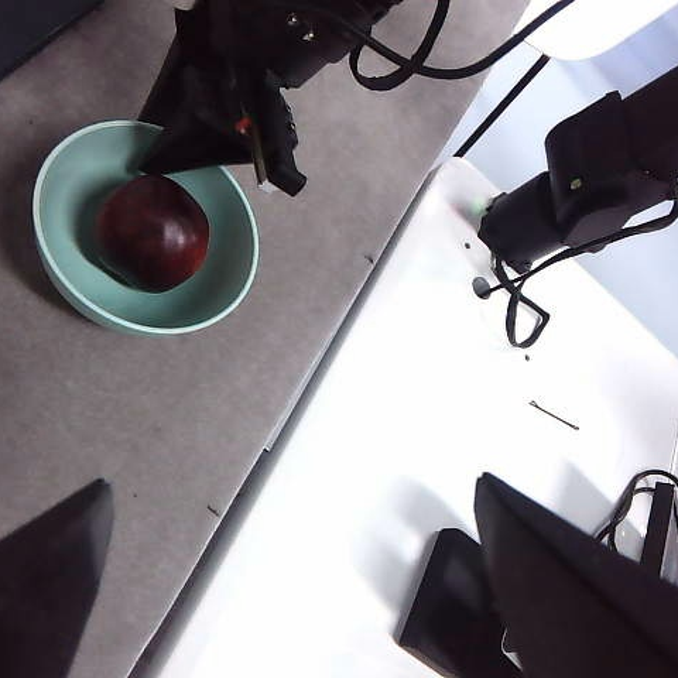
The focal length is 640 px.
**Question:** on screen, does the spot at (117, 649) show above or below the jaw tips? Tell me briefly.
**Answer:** In the picture, the spot at (117, 649) is below the jaw tips.

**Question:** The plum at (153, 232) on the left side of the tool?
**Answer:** Yes.

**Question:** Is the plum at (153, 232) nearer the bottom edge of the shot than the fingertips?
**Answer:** No.

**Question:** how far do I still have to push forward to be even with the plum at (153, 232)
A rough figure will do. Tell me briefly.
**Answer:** Around 23 cm to go.

